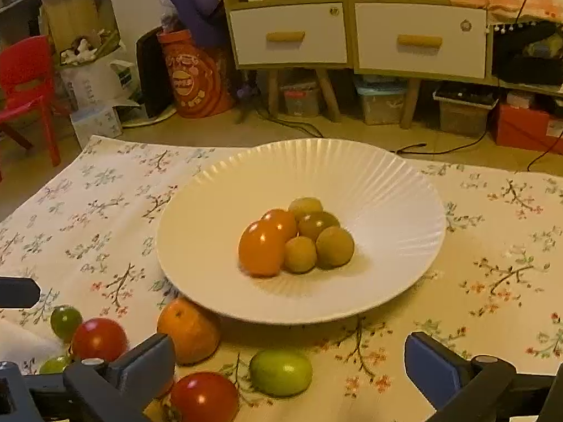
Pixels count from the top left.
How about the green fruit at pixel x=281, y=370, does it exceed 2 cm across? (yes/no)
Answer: Yes.
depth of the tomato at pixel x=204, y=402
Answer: 20.2 cm.
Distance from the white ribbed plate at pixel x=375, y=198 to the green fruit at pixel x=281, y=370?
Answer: 17.0 cm.
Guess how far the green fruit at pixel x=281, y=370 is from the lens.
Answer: 21.8 cm.
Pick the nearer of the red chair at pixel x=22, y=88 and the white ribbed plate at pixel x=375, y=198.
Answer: The white ribbed plate.
